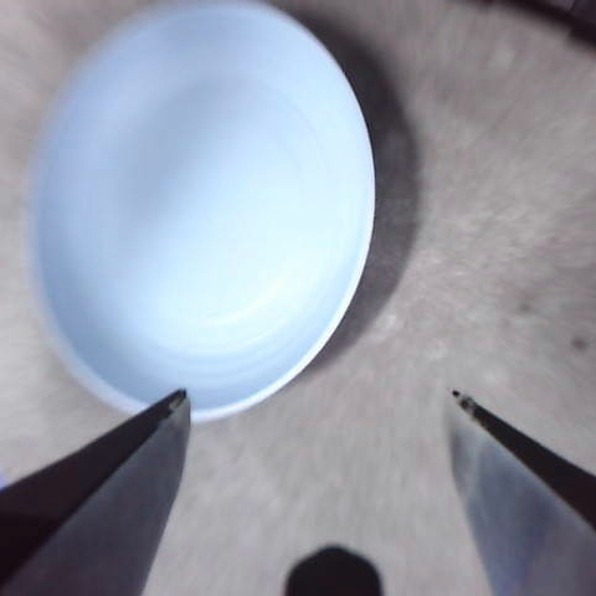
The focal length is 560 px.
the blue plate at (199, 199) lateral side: left
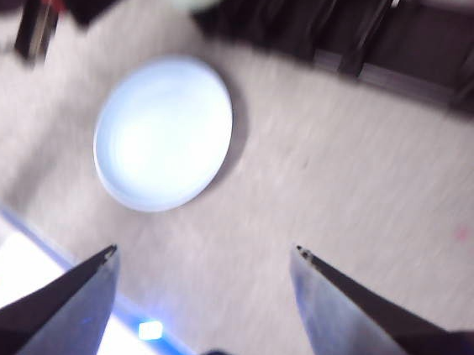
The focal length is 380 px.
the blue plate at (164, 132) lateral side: left
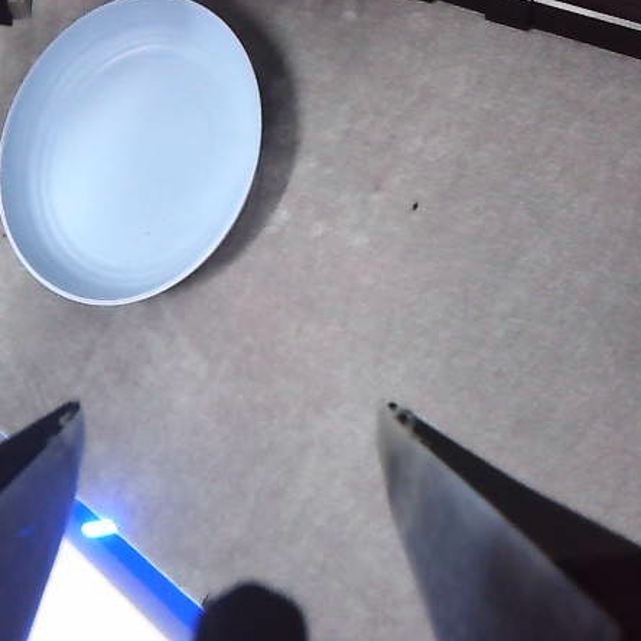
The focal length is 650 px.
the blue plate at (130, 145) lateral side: left
